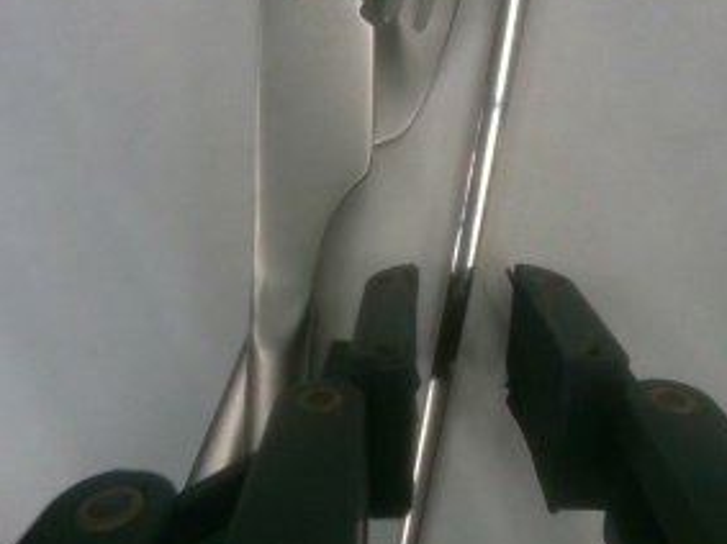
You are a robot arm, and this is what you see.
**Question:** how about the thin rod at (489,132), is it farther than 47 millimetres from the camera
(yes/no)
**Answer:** Yes

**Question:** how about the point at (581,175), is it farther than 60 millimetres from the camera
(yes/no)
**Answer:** Yes

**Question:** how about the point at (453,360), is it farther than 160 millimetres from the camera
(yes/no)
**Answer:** No

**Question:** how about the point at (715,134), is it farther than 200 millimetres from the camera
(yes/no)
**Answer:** No

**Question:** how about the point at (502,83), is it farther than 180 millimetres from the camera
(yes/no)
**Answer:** No

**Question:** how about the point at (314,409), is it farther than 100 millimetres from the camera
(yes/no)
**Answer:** No

